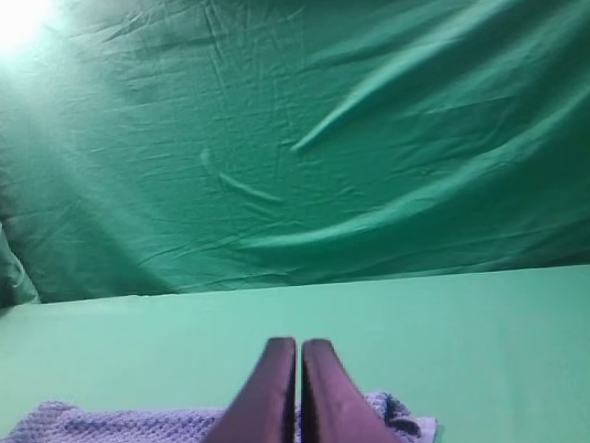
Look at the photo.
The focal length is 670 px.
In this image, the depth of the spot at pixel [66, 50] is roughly 87 centimeters.
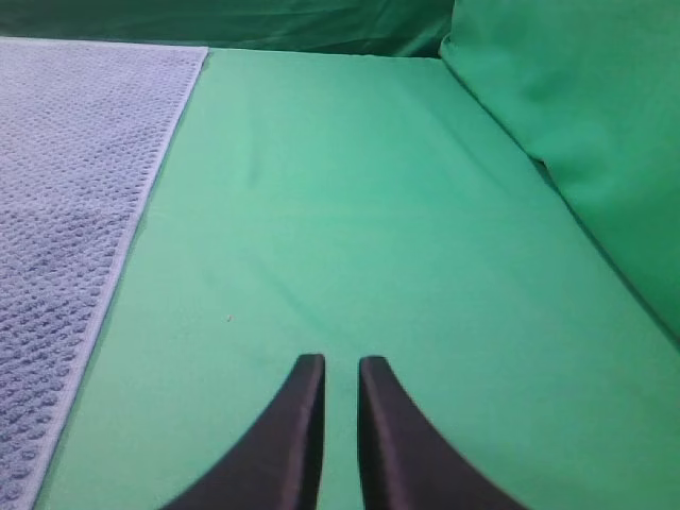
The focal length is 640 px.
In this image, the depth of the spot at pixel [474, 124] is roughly 54 centimeters.
